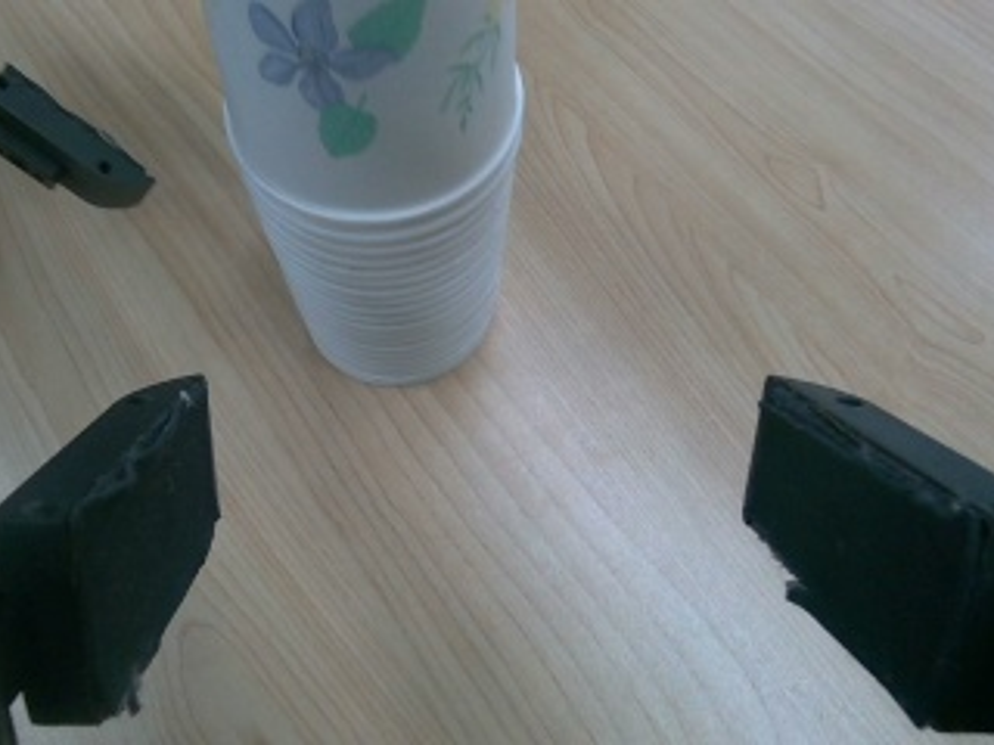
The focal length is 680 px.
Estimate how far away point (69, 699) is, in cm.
6.6
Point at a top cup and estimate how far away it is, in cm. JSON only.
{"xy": [371, 82], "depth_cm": 12.2}
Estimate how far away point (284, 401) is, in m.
0.245
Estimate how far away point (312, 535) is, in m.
0.227
